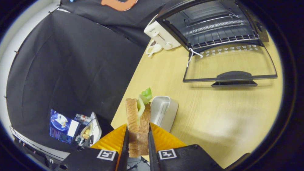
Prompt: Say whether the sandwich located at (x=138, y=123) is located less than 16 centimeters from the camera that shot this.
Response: Yes

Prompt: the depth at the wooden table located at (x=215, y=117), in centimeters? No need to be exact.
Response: Approximately 18 centimeters

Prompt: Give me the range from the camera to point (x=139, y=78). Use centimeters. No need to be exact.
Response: Approximately 56 centimeters

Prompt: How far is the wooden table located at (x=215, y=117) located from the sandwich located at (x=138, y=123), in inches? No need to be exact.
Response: Approximately 7 inches

